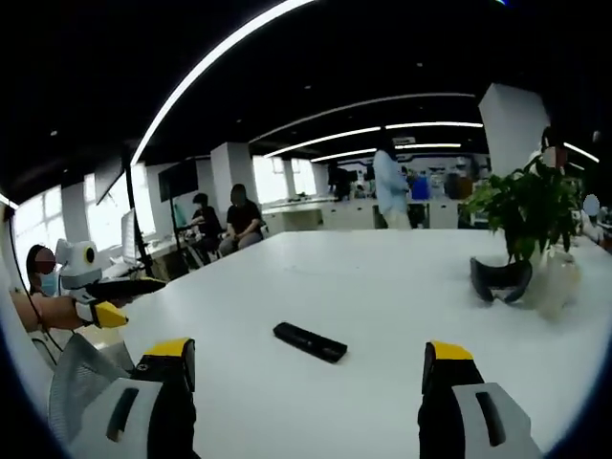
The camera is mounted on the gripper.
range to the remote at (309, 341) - 31.9 cm
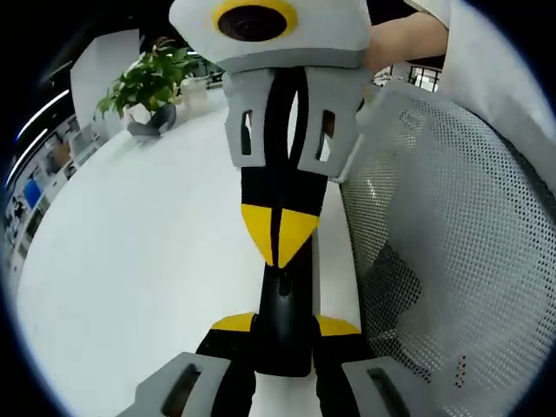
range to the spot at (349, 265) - 15.4 cm
